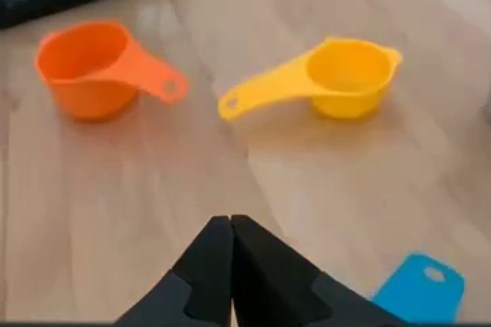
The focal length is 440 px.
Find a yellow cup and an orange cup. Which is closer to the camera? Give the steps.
Yellow cup: pixel (340, 74), depth ~ 35.2 cm
Orange cup: pixel (99, 47), depth ~ 39.3 cm
Depths: 35.2 < 39.3
Closer to the camera: yellow cup
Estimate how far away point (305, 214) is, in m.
0.288
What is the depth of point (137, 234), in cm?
30.1
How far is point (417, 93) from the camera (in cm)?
33.8
